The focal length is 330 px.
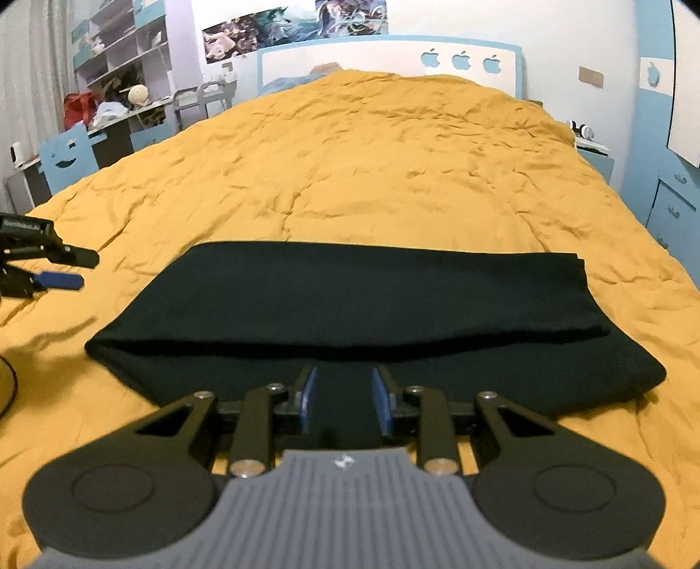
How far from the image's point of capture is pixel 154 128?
5.330 feet

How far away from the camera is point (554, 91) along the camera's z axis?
1318 millimetres

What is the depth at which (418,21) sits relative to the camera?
1308 mm

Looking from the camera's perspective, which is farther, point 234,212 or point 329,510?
point 234,212

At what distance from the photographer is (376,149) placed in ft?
2.336

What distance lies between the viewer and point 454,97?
109.4 cm

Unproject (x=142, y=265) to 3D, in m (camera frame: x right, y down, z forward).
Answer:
(-0.264, -0.025, 0.361)

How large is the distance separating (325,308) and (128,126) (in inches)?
90.22

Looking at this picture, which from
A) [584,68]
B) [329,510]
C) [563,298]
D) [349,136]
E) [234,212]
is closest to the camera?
[329,510]

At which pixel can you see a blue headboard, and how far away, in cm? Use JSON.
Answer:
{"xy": [393, 56], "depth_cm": 142.9}

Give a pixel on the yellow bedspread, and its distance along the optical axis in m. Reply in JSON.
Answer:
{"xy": [393, 166], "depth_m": 0.589}

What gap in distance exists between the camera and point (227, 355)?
22.7 cm

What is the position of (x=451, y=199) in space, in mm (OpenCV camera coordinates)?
(144, -121, 446)

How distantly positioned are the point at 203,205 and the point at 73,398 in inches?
15.17

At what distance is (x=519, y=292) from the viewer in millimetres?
263

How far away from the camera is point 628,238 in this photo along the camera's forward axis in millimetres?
356

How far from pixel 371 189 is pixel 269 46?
5.685 feet

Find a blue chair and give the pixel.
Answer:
[67,155]

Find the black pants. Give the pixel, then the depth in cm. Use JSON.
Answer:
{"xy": [372, 302], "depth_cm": 26.8}

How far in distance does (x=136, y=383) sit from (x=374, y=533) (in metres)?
0.237

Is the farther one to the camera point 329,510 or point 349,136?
point 349,136
